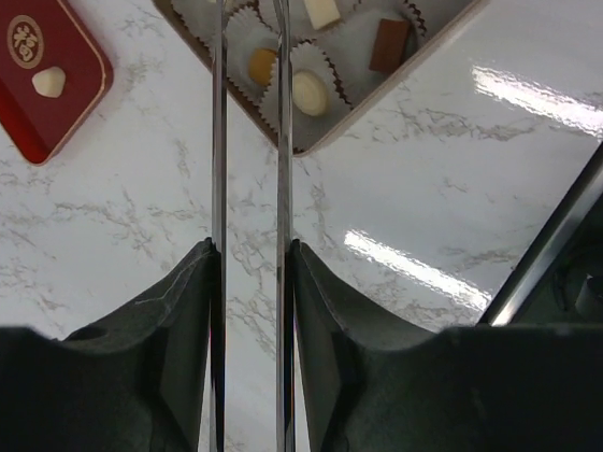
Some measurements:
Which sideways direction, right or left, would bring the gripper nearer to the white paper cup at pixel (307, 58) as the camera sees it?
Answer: right
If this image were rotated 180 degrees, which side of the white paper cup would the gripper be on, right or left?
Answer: right
